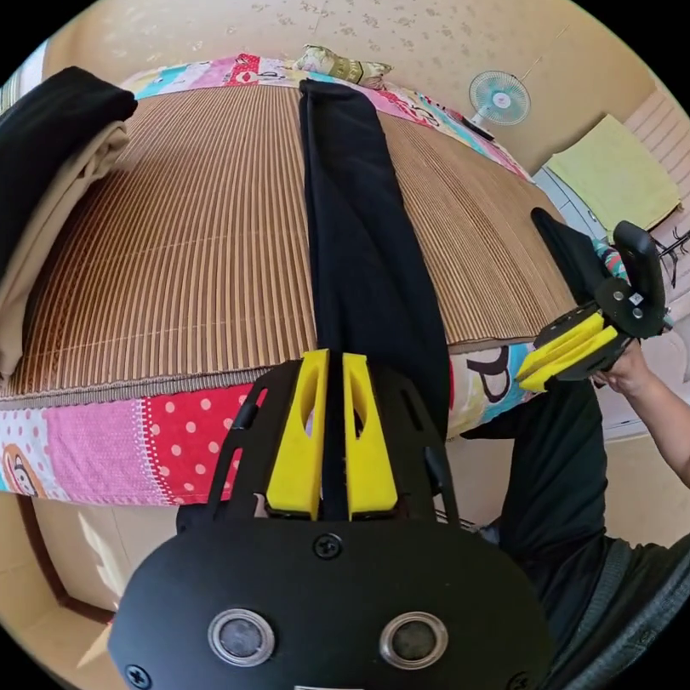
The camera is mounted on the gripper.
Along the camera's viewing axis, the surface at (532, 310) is 435 millimeters out.
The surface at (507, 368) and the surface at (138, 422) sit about 496 millimeters from each other.
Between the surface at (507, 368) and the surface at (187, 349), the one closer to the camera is the surface at (187, 349).
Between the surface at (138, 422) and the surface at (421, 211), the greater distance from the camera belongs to the surface at (421, 211).
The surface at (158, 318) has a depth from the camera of 210 millimeters.
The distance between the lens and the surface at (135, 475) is 158 millimeters.
